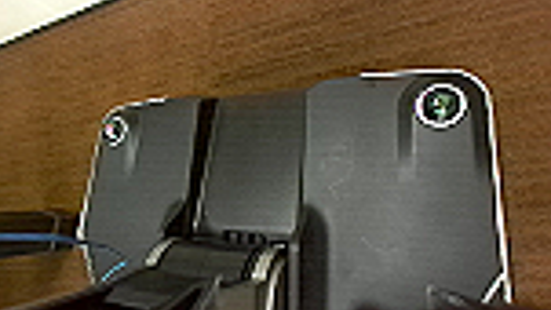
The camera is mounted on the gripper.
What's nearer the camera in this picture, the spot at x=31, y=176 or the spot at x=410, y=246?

spot at x=410, y=246

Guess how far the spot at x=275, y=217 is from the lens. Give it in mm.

486

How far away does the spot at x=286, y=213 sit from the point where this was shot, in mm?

480

